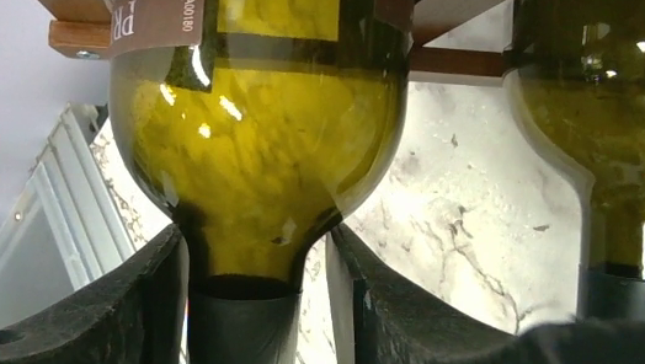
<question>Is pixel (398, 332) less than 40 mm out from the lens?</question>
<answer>no</answer>
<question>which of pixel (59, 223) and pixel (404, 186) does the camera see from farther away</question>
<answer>Seen from the camera, of pixel (59, 223) and pixel (404, 186) the further one is pixel (59, 223).</answer>
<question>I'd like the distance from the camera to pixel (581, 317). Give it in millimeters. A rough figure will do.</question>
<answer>The distance from the camera to pixel (581, 317) is 154 mm.</answer>
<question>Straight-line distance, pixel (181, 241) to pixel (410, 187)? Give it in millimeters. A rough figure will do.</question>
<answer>The distance separating pixel (181, 241) and pixel (410, 187) is roughly 167 mm.</answer>
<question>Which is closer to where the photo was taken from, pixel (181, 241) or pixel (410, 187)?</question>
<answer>Comparing how far pixel (181, 241) and pixel (410, 187) are from the camera, the nearer is pixel (181, 241).</answer>
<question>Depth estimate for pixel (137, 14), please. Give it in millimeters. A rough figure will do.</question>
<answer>The camera sees pixel (137, 14) at a depth of 106 mm.</answer>
